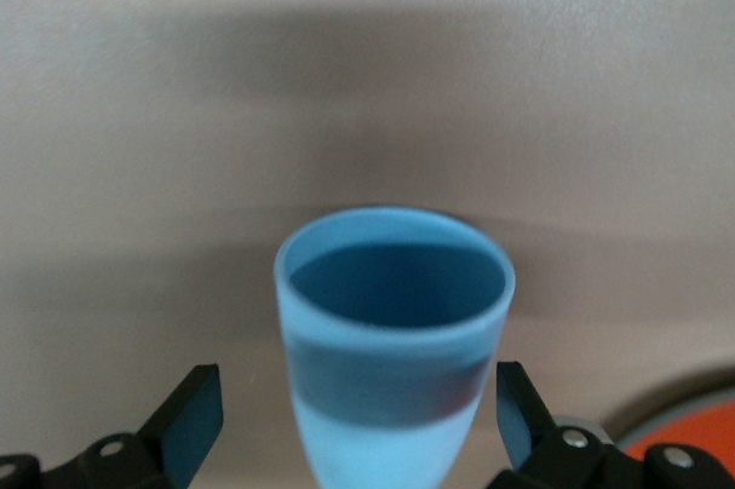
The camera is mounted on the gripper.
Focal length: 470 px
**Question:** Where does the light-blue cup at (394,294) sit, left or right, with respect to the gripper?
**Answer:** For the light-blue cup at (394,294), it's right.

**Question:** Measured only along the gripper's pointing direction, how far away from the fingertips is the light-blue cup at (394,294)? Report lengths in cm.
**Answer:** That'd be 3.0 centimetres.

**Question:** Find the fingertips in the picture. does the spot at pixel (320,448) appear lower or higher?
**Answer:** The spot at pixel (320,448) is lower in the picture.

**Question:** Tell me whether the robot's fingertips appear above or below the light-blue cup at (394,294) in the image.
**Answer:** In the image, the robot's fingertips are below the light-blue cup at (394,294).

